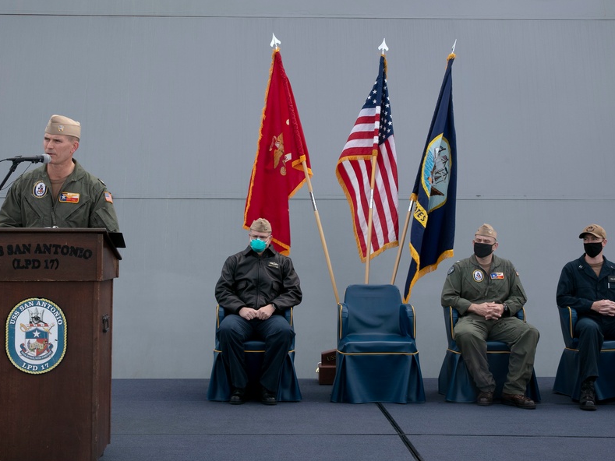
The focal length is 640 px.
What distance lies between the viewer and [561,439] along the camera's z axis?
3.35 meters

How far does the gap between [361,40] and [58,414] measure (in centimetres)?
440

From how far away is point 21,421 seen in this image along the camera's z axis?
251cm

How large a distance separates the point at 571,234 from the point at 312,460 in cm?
380

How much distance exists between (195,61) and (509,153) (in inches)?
116

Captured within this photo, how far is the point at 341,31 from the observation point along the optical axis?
230 inches

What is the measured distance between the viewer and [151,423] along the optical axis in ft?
11.9

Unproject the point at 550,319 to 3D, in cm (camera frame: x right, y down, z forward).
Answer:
(213, 78, 566)

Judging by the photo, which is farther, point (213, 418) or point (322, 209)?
point (322, 209)

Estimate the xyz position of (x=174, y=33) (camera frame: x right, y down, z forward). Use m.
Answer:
(-1.20, -1.79, 5.76)

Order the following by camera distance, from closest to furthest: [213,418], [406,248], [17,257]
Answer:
1. [17,257]
2. [213,418]
3. [406,248]

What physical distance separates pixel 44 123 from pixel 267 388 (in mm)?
3187

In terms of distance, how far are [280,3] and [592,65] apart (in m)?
2.90

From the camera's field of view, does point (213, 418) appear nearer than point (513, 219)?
Yes

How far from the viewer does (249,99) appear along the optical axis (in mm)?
5769

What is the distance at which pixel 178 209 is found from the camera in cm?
562

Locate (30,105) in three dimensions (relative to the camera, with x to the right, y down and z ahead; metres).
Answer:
(-2.46, -1.11, 5.65)

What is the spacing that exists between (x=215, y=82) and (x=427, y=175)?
2.12 meters

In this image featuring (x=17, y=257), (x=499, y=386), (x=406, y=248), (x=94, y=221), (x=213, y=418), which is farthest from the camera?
(x=406, y=248)

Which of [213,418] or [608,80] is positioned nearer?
[213,418]

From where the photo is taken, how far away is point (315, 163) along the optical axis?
574 centimetres

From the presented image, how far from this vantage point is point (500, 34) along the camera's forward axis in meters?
5.88

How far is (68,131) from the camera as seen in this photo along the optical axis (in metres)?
3.06
